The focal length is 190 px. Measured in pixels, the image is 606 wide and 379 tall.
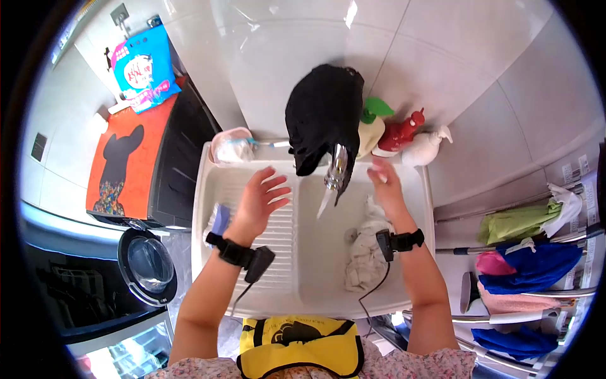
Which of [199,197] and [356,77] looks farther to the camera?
[199,197]

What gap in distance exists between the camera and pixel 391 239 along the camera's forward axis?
1.255 ft

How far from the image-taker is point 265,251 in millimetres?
304

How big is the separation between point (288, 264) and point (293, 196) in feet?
0.722

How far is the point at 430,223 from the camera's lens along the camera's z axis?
1.880 ft

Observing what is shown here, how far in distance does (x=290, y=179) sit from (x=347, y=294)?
1.523 feet

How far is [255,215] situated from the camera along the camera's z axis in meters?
0.308

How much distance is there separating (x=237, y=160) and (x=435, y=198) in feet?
2.148

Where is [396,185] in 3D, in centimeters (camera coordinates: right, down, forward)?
(15.7, -0.3, 37.0)

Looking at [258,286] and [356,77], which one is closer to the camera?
[356,77]

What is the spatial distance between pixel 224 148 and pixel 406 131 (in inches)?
20.33

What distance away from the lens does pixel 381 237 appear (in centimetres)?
38.7

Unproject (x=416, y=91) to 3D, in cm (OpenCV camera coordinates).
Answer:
(22.9, -22.1, 37.1)

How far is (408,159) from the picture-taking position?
0.578 m

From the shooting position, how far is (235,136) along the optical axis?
532 millimetres

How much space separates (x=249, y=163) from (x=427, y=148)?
0.518 m

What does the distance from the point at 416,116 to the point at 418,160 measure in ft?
0.619

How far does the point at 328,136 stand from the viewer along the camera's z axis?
0.760ft

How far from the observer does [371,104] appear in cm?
34.9

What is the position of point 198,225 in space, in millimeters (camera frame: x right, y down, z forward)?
(-370, 120, 508)
